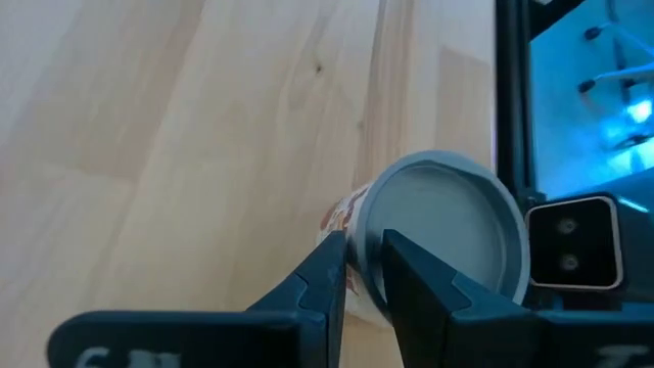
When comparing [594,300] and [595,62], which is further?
[595,62]

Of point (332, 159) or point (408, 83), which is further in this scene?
point (408, 83)

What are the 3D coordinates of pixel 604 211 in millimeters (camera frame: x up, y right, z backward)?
(-11, 126, -150)

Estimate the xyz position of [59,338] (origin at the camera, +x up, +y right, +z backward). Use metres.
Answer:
(-0.017, -0.030, -0.036)

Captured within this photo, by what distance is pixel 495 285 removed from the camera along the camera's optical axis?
116mm

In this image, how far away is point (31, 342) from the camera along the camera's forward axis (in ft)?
0.366

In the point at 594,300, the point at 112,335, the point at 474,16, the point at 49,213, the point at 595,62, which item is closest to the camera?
the point at 112,335

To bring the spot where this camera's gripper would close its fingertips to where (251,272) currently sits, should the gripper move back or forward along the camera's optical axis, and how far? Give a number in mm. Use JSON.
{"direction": "forward", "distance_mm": 32}

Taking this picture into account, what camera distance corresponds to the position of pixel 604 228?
14.8 cm

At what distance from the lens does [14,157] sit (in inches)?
4.85

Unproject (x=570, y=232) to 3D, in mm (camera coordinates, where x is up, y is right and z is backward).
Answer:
(-22, 118, -160)

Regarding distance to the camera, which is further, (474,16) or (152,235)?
(474,16)

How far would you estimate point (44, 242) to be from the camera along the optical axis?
0.120 meters

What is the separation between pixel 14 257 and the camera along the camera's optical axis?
116mm

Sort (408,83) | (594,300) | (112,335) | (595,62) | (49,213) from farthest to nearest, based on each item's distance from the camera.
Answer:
(595,62) > (408,83) > (594,300) > (49,213) > (112,335)

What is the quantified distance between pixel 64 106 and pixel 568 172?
5.782ft

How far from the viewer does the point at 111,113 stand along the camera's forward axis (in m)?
0.139

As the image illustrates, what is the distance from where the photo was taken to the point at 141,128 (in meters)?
0.141

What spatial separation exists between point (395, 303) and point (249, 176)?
0.301 ft

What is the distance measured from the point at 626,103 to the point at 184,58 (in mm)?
2347

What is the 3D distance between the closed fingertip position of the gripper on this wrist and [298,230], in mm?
50

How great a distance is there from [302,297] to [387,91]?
15.6 cm

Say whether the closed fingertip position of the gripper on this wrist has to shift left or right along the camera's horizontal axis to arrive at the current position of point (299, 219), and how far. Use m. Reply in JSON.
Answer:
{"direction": "left", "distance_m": 0.024}

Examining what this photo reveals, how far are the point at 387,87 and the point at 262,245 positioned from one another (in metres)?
0.116

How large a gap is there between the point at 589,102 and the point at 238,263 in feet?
6.858

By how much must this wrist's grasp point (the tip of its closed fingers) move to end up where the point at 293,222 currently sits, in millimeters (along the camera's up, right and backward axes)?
(3, -27, -44)

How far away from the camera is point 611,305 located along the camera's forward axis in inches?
5.59
